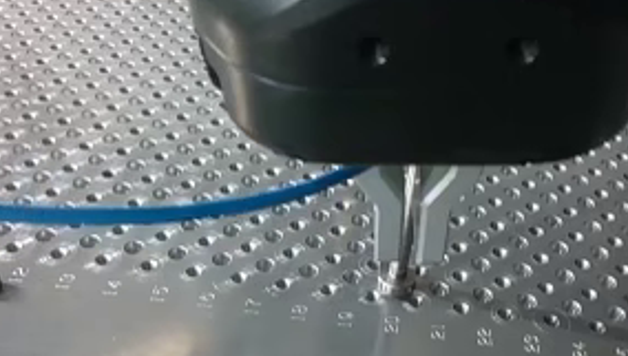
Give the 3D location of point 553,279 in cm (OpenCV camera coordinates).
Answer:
(11.3, 4.8, 30.7)

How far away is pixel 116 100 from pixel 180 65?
0.058 m

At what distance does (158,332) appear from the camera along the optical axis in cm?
27.2

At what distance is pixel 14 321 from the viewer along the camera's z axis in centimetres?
27.3

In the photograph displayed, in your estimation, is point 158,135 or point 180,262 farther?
point 158,135

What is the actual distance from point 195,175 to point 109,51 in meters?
0.146

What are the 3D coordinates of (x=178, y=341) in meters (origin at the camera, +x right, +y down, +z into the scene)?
(-0.054, 0.065, 0.269)

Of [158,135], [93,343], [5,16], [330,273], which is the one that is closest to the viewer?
[93,343]

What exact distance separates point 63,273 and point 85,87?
15.7 centimetres

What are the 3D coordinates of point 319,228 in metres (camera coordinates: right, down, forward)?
(0.003, 0.025, 0.327)

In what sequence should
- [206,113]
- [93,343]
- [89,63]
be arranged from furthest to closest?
[89,63], [206,113], [93,343]

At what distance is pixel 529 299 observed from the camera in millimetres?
298

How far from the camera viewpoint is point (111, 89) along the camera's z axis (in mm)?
417

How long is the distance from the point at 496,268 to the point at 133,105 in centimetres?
23.0

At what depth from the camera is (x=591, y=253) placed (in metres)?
0.324

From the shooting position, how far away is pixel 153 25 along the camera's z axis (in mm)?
492

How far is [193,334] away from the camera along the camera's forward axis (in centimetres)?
27.2

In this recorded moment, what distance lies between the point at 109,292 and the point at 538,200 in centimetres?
22.1

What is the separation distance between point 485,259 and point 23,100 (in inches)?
10.82

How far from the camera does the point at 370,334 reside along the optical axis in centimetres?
27.6

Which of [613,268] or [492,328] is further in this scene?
[613,268]

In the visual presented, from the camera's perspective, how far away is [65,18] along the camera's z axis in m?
0.485

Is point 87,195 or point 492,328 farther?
point 87,195
